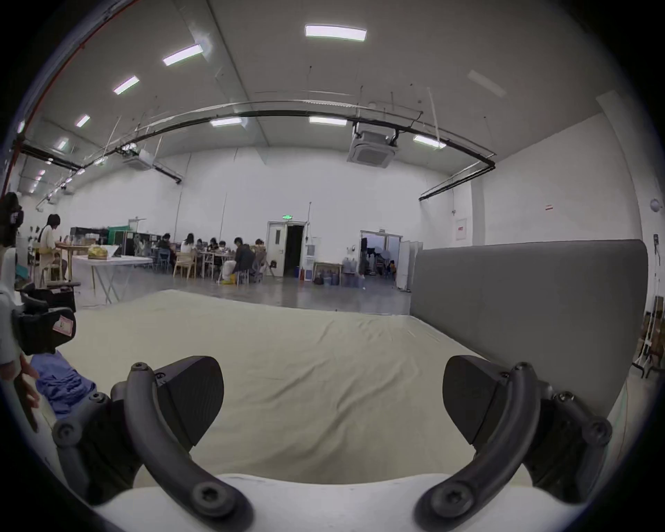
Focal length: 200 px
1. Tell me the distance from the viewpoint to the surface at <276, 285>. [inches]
217.3 inches, roughly.
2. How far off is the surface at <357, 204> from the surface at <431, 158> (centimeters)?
Approximately 372.2 centimeters.
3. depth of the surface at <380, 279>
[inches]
Maybe 333.1 inches.
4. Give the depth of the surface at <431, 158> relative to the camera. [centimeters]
Close to 664.8 centimeters.
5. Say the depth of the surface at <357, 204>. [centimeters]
741.6 centimeters.
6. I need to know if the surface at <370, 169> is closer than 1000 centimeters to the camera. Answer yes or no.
Yes
